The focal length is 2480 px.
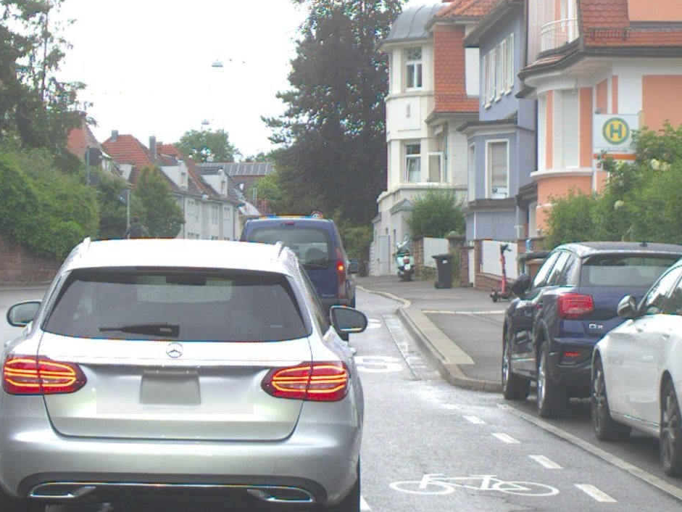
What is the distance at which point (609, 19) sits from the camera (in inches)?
2171

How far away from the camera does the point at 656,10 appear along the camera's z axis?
5518 centimetres

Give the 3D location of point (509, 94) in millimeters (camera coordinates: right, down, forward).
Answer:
(5219, -4988, 77525)

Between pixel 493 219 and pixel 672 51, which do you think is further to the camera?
pixel 493 219

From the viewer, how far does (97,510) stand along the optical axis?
1096 centimetres

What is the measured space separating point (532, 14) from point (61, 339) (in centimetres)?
6209

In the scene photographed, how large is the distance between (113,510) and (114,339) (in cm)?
85

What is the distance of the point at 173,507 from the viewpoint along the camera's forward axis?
10.8 meters

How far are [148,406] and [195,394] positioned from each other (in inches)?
91.4

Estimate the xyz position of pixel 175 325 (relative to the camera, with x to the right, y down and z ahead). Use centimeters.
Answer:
(-73, 31, 1088)

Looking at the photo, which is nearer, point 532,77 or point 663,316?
point 663,316

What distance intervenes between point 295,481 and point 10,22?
6355 centimetres

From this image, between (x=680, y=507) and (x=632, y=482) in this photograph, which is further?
(x=632, y=482)

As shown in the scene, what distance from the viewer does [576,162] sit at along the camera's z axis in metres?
58.6

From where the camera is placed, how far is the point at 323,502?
10743 mm

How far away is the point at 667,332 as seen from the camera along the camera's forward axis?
17.1 m

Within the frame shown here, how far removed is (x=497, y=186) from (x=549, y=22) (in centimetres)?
499

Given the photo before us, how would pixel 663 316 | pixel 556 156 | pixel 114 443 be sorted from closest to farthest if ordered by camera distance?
pixel 114 443 < pixel 663 316 < pixel 556 156

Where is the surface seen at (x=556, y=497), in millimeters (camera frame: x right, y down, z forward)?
(1277, 1419, 14748)

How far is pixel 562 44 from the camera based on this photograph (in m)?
63.7

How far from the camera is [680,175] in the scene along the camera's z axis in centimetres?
3851

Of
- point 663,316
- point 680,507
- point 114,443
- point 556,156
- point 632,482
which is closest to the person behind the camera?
point 114,443

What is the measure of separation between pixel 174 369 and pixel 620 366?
8142 mm
